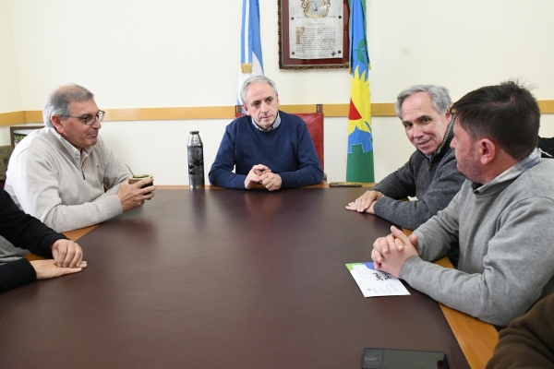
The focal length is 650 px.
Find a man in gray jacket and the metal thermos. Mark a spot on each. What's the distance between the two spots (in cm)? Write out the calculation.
Man in gray jacket: pixel (422, 164), depth: about 271.7 cm
Metal thermos: pixel (196, 160), depth: about 306.1 cm
Gap across the image: about 99.0 cm
Depth gap = 306.1 - 271.7 = 34.4 cm
Total distance = sqrt(gap across the image^2 + depth gap^2) = sqrt(99.0^2 + 34.4^2) = 104.8 cm
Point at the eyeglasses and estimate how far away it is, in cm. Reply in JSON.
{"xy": [89, 117], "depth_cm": 269.1}
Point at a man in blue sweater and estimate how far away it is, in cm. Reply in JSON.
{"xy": [265, 145], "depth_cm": 332.1}
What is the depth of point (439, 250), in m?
2.067
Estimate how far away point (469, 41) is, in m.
4.233
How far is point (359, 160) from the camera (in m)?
4.251
